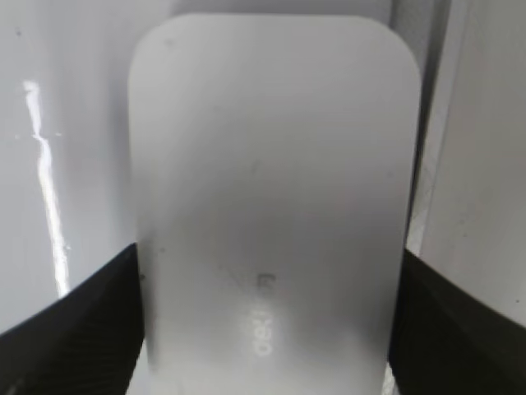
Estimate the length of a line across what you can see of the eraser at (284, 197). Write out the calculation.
Real span ≈ 6.4 cm
Edge pixels: (135, 197), (408, 197)
Span in pixels = 408 - 135 = 273 px
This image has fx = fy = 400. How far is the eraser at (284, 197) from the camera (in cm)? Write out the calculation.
Distance from the camera = focal length × real span / span in pixels = 400 × 6.4 / 273 = 9.4 cm
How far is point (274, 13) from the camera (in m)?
0.11
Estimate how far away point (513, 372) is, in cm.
6.0
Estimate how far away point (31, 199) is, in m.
0.14
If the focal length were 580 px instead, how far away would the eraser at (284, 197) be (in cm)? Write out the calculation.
Distance from the camera = focal length × real span / span in pixels = 580 × 6.4 / 273 = 13.6 cm
